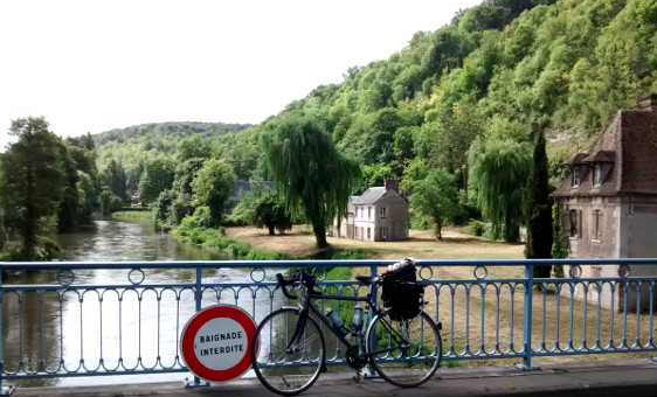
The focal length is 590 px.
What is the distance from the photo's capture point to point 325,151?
1624 inches

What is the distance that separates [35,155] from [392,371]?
123 feet

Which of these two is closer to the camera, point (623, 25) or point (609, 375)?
point (609, 375)

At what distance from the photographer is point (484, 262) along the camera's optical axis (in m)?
6.00

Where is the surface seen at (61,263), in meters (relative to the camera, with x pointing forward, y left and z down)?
(5.23, 2.36, 0.57)

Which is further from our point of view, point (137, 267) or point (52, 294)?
point (52, 294)

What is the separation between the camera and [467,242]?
1930 inches

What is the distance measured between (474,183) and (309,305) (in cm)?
4721

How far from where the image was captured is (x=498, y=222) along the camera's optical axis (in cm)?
4803

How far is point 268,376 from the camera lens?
5.45 meters

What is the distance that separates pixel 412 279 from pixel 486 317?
55.5 feet

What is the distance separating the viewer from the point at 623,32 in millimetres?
75644

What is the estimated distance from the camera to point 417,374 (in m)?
5.60

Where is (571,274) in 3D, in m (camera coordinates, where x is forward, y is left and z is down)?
(6.28, -2.57, 0.81)

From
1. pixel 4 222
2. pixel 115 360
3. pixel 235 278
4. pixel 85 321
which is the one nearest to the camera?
pixel 115 360

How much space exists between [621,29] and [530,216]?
203ft

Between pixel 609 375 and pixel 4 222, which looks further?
pixel 4 222

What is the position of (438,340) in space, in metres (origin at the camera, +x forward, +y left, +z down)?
(5.71, -1.06, 1.37)

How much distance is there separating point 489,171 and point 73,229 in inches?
1685

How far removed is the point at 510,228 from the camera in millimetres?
48310

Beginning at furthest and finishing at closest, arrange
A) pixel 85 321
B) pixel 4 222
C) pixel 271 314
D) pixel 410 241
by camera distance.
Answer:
pixel 410 241, pixel 4 222, pixel 85 321, pixel 271 314

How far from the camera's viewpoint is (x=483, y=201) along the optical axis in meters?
48.1

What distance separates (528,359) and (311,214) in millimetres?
35462
